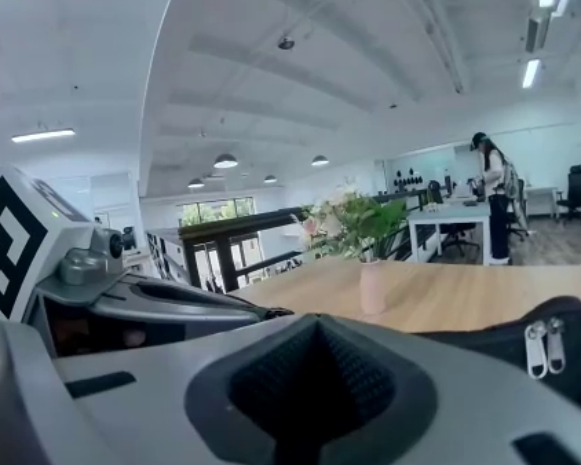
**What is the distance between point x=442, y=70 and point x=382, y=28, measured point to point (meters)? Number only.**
2.0

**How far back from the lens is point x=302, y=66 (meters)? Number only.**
3.1

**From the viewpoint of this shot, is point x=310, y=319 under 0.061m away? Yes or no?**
No.

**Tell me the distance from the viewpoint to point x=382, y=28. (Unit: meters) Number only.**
2.0

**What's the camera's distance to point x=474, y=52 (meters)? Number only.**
2.1

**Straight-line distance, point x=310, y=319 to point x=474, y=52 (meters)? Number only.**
5.0

